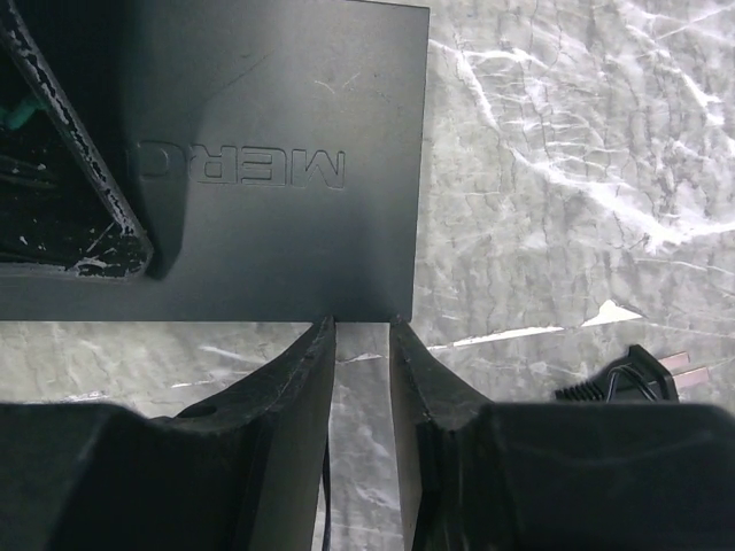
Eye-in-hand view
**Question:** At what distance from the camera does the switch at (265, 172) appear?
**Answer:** 13.8 cm

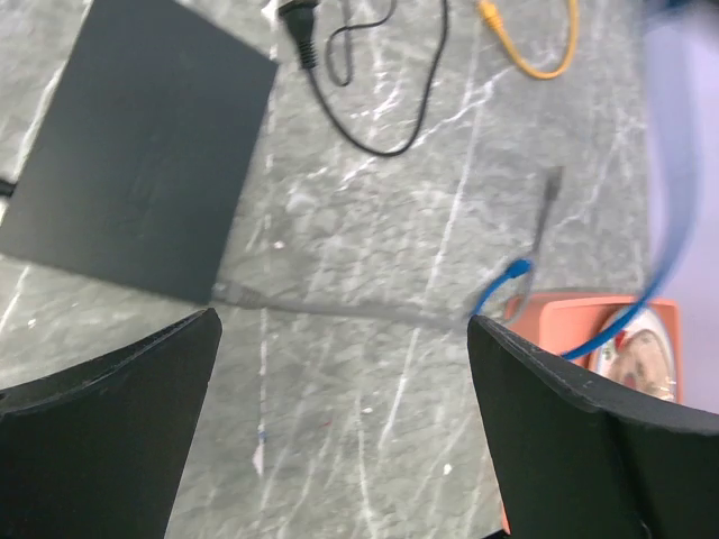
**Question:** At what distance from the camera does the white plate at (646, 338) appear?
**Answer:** 52.3 cm

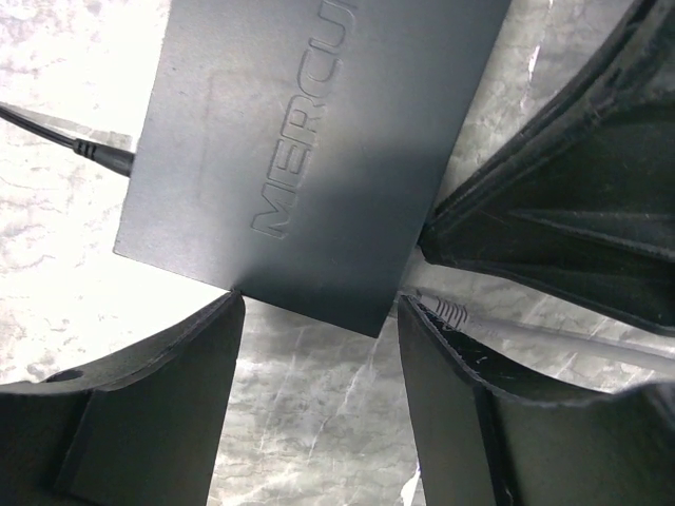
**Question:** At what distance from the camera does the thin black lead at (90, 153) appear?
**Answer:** 15.8 cm

